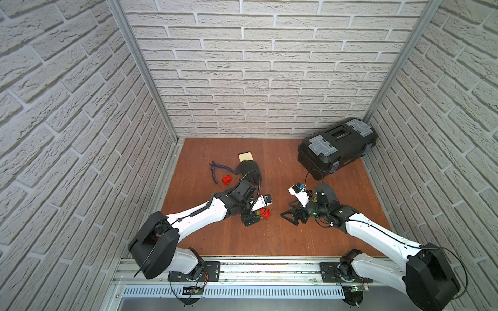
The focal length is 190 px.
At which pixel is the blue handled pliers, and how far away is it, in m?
(213, 165), 1.075 m
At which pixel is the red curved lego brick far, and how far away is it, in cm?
(227, 179), 101.4 cm
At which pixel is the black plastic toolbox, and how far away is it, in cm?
(323, 153), 92.5 cm
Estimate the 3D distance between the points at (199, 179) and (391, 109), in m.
1.064
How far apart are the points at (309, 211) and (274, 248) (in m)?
0.251
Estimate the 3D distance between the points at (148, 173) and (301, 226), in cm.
80.9
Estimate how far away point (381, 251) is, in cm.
50.5
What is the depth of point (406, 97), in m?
0.851
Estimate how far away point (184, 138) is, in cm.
125.1
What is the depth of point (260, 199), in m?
0.750
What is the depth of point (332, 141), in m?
0.983
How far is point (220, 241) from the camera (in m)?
0.832
